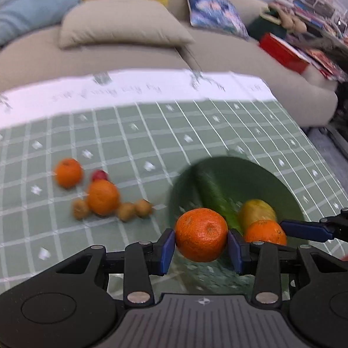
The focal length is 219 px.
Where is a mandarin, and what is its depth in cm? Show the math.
Pixel: (201, 234)
Opposite edges: (201, 207), (201, 262)
Size in the image = 262 − 207 = 55 px
Real size ≈ 4.0 cm
Distance from the camera = focal length × real size ÷ size in the image = 219 × 4.0 ÷ 55 = 15.9 cm
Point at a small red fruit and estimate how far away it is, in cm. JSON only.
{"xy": [99, 175], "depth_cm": 28.5}
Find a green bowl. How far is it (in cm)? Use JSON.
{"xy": [264, 180], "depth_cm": 32.6}
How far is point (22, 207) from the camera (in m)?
0.236
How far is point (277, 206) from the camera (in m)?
0.318
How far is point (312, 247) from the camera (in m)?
0.093
